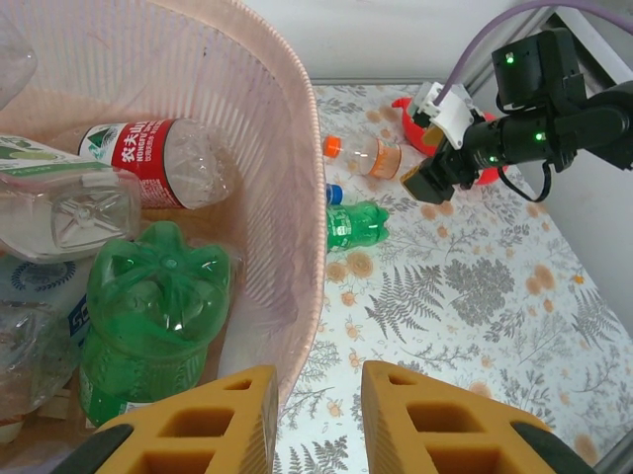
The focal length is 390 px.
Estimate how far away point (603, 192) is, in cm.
79.2
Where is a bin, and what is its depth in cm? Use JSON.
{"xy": [120, 59], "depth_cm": 25.3}
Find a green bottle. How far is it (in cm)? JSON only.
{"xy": [159, 291], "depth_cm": 15.6}
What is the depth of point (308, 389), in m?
0.434
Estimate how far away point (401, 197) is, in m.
0.628
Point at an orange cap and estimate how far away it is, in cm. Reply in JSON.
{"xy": [332, 142], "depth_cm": 56.9}
